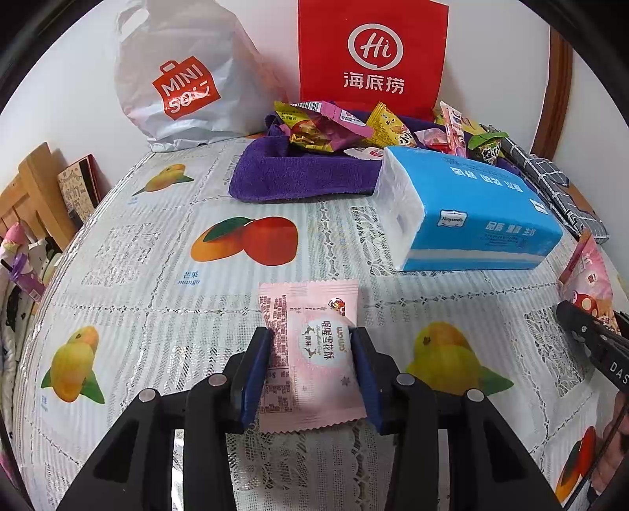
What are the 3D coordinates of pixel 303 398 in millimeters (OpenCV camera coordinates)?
(-3, 57, 99)

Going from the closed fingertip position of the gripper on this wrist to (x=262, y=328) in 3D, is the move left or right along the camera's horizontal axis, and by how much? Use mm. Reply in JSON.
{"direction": "left", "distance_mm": 23}

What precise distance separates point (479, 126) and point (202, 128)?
1.818 ft

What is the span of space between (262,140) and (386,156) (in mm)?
122

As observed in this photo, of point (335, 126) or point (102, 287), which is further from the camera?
point (335, 126)

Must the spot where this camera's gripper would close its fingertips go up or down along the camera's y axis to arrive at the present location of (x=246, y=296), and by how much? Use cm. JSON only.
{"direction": "up", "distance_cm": 2.0}

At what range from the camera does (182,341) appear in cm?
12.3

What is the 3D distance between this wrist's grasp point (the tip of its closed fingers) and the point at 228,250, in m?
0.088

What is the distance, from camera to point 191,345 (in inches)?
4.81

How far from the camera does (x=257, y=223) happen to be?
0.187 meters

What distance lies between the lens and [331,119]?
0.217 m

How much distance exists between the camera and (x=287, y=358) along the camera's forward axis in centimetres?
10.6

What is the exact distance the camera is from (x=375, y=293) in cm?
14.6

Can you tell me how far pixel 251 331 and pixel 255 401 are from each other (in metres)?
0.057

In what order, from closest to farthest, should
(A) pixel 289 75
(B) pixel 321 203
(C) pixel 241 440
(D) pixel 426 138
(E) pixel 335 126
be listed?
1. (C) pixel 241 440
2. (B) pixel 321 203
3. (E) pixel 335 126
4. (D) pixel 426 138
5. (A) pixel 289 75

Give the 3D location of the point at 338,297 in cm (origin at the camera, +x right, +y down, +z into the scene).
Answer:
(1.5, 1.3, 12.6)

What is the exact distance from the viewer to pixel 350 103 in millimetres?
310

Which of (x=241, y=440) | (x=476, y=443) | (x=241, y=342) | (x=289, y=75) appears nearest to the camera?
(x=476, y=443)

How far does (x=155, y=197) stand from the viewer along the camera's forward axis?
0.224 metres

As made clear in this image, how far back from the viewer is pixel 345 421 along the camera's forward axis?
9.5 cm

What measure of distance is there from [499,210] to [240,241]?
18.4cm

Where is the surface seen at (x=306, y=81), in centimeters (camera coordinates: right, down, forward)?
(-0.6, -29.2, 28.3)

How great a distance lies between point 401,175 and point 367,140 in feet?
0.418

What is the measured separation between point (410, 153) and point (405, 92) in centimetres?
25.4

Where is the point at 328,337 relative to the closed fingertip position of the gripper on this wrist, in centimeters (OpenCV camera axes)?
(0.9, -0.5, -2.1)

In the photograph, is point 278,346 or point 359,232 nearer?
point 278,346
